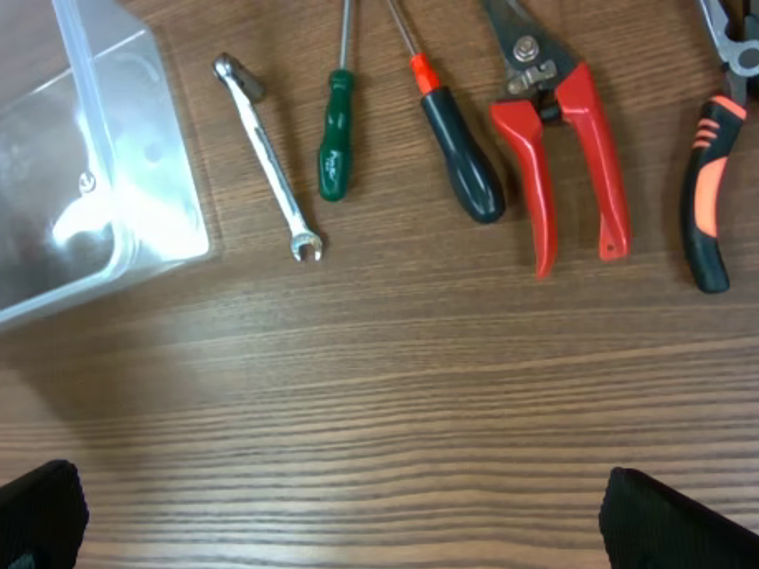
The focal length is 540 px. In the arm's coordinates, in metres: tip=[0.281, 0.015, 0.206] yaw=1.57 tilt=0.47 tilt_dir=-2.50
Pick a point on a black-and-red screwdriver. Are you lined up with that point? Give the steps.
Black-and-red screwdriver: pixel (459, 141)
Going straight down, the gripper lands at: (456, 334)
Error right in the picture: about 0.001 m
Error up in the picture: about 0.104 m
Picture right, in the arm's axes = (cos(yaw), sin(yaw)) = (cos(1.57), sin(1.57)) = (0.001, 1.000)
Picture up, in the arm's axes = (-sin(yaw), cos(yaw)) = (-1.000, 0.001)
Move = error right * picture right + error up * picture up = 0.001 * (0.001, 1.000) + 0.104 * (-1.000, 0.001) = (-0.104, 0.001) m
Goal = tip + move = (0.281, 0.015) + (-0.104, 0.001) = (0.177, 0.016) m
Length of the move = sqrt((-0.104)^2 + 0.001^2) = 0.104 m
Lined up (within 0.02 m)? 0.104 >= 0.02, so no
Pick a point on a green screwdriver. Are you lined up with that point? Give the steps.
Green screwdriver: pixel (337, 145)
Going straight down, the gripper lands at: (456, 334)
Error right in the picture: about -0.066 m
Error up in the picture: about 0.106 m
Picture right, in the arm's axes = (cos(yaw), sin(yaw)) = (cos(1.57), sin(1.57)) = (0.001, 1.000)
Picture up, in the arm's axes = (-sin(yaw), cos(yaw)) = (-1.000, 0.001)
Move = error right * picture right + error up * picture up = -0.066 * (0.001, 1.000) + 0.106 * (-1.000, 0.001) = (-0.106, -0.066) m
Goal = tip + move = (0.281, 0.015) + (-0.106, -0.066) = (0.175, -0.051) m
Length of the move = sqrt((-0.106)^2 + (-0.066)^2) = 0.125 m
Lined up (within 0.02 m)? 0.125 >= 0.02, so no
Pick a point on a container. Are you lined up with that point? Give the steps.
Container: pixel (159, 124)
Going straight down, the gripper lands at: (456, 334)
Error right in the picture: about -0.186 m
Error up in the picture: about 0.128 m
Picture right, in the arm's axes = (cos(yaw), sin(yaw)) = (cos(1.57), sin(1.57)) = (0.001, 1.000)
Picture up, in the arm's axes = (-sin(yaw), cos(yaw)) = (-1.000, 0.001)
Move = error right * picture right + error up * picture up = -0.186 * (0.001, 1.000) + 0.128 * (-1.000, 0.001) = (-0.128, -0.186) m
Goal = tip + move = (0.281, 0.015) + (-0.128, -0.186) = (0.153, -0.171) m
Length of the move = sqrt((-0.128)^2 + (-0.186)^2) = 0.226 m
Lined up (within 0.02 m)? 0.226 >= 0.02, so no
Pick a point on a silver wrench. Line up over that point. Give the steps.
Silver wrench: pixel (268, 157)
Going straight down, the gripper lands at: (456, 334)
Error right in the picture: about -0.111 m
Error up in the picture: about 0.103 m
Picture right, in the arm's axes = (cos(yaw), sin(yaw)) = (cos(1.57), sin(1.57)) = (0.001, 1.000)
Picture up, in the arm's axes = (-sin(yaw), cos(yaw)) = (-1.000, 0.001)
Move = error right * picture right + error up * picture up = -0.111 * (0.001, 1.000) + 0.103 * (-1.000, 0.001) = (-0.103, -0.111) m
Goal = tip + move = (0.281, 0.015) + (-0.103, -0.111) = (0.178, -0.096) m
Length of the move = sqrt((-0.103)^2 + (-0.111)^2) = 0.151 m
Lined up already (within 0.02 m)? 0.151 >= 0.02, so no
